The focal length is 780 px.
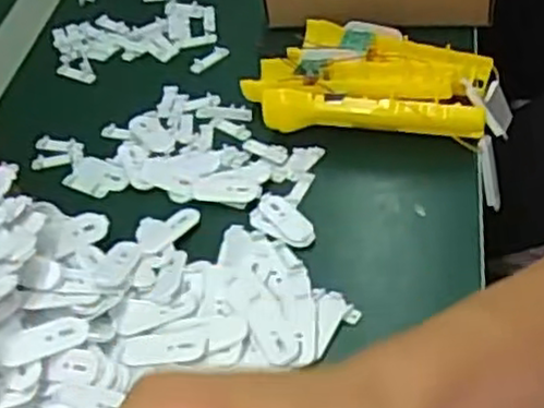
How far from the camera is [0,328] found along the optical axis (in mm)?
453

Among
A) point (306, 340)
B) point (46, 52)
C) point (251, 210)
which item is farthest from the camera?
point (46, 52)

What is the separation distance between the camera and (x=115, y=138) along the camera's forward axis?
61.2 centimetres

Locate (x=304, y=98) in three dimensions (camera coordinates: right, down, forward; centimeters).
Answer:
(2.5, -7.6, 56.2)

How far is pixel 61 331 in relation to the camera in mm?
458

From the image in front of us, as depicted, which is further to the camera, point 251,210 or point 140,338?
point 251,210

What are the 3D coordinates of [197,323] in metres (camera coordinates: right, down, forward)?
(-0.043, 0.071, 0.477)

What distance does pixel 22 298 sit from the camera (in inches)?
18.37

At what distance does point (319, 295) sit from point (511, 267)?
0.317m

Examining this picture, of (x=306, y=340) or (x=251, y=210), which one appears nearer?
(x=306, y=340)

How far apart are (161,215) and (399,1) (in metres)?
0.261

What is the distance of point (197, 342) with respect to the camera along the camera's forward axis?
46.8cm

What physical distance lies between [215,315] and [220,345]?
0.071 ft

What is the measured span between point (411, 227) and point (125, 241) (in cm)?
19.1

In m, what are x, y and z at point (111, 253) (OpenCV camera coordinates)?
(-0.100, 0.031, 0.519)

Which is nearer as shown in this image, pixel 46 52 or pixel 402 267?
pixel 402 267

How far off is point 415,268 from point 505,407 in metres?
0.175

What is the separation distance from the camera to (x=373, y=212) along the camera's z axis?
536 millimetres

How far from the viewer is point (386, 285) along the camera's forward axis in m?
0.497

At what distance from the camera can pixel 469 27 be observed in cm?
65.7

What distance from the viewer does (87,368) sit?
0.448 m

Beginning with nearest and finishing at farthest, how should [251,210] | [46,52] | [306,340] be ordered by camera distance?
[306,340]
[251,210]
[46,52]

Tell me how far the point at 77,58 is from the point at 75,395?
1.070 feet
